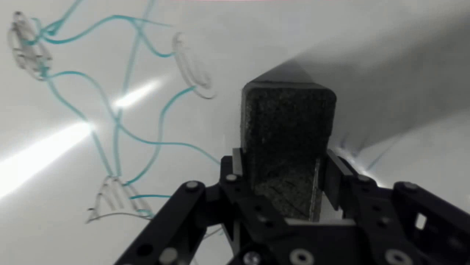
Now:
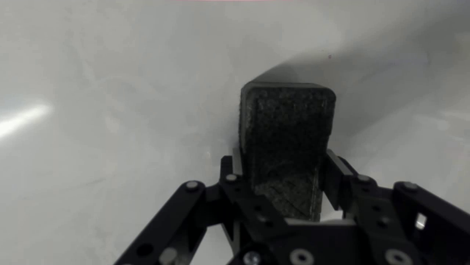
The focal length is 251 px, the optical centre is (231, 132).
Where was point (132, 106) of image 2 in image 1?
[404, 27]
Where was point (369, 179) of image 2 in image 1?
on the gripper
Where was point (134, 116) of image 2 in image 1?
[404, 36]
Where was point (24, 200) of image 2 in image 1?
hidden
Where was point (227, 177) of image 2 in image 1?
on the gripper
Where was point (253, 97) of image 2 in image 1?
moved
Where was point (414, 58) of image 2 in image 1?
out of view
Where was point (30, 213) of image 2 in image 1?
hidden
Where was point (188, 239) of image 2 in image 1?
on the gripper
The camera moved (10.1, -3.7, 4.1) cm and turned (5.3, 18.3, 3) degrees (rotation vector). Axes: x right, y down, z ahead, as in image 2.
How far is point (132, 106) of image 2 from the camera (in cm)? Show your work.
Match in image 1: (404, 27)
Lens distortion: small
Corrected for the turn = (404, 27) rotated by (-5.3, -18.3, -3) degrees = (297, 60)
Shift in x = 297 - 132 = 165 px
Pixels from centre = 297 - 231 = 66 px
Depth = (focal length · move right - pixels from centre · move ahead) / shift = (251 · 10.1 - 66 · 4.1) / 165 = (2535.1 - 270.6) / 165 = 2264.5 / 165 = 13.7 cm
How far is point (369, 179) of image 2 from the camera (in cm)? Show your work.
Match in image 1: it moves with the camera, so can't triangulate
Estimated depth ≈ 12.1 cm
